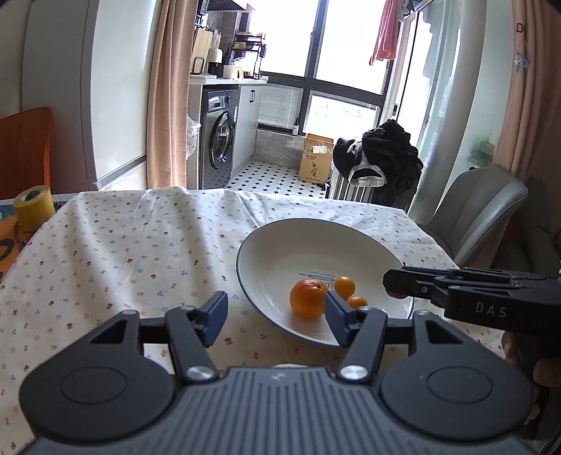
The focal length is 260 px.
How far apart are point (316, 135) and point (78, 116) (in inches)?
88.32

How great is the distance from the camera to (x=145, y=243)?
12.58 inches

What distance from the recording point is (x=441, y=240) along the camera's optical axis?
1.09 metres

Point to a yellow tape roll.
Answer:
[34, 207]

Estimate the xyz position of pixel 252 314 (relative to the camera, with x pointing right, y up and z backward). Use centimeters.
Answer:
(-2.9, -9.0, -25.9)

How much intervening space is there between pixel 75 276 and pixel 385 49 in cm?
215.6

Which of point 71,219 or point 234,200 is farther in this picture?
point 234,200

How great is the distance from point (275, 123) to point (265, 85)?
1.471ft

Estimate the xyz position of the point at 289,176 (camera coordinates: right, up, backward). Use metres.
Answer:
(0.094, 0.512, -2.599)

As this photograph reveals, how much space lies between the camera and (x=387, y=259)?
325 millimetres

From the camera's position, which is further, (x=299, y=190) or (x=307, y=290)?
(x=299, y=190)

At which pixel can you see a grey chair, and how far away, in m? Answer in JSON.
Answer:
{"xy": [470, 217], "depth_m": 0.929}

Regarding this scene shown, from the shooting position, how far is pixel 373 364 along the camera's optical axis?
0.06 m

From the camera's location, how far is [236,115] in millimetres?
1972

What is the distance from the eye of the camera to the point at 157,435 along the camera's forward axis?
0.114ft

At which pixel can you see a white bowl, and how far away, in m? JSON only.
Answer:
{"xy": [280, 245], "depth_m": 0.332}

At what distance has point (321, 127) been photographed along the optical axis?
268.4 centimetres

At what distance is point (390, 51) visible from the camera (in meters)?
1.51

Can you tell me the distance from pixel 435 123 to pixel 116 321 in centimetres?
162.9
